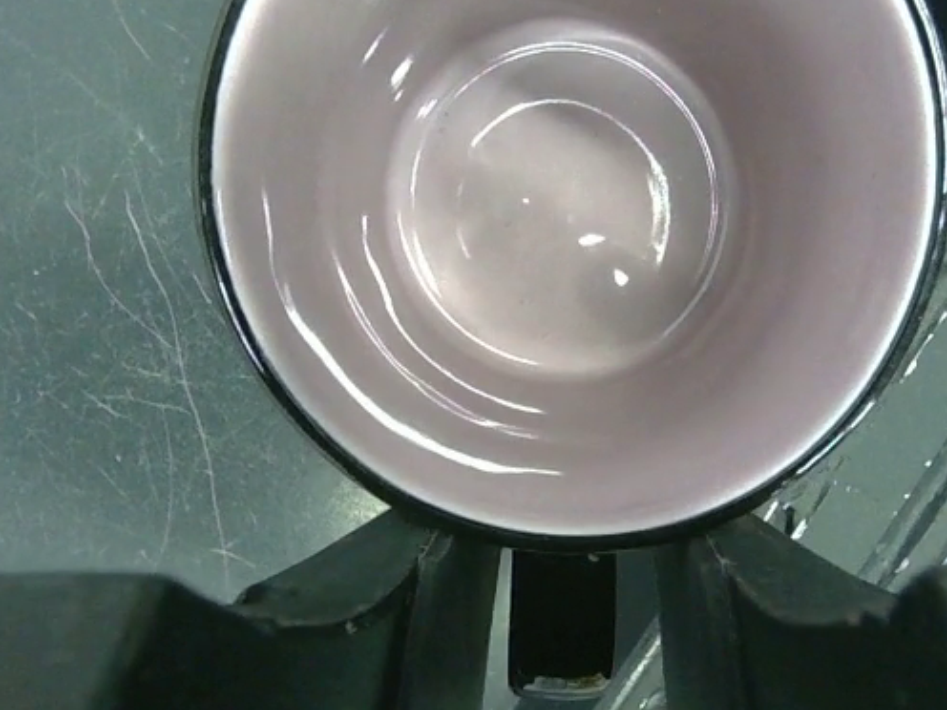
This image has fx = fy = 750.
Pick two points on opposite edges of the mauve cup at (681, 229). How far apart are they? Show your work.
Actual size ≈ 8.8 cm
Edge pixels: (207, 229), (944, 229)
Size in pixels = 944 − 207 = 737 px
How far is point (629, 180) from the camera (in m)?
0.116
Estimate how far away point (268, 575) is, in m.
0.180
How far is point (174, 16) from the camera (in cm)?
15.6
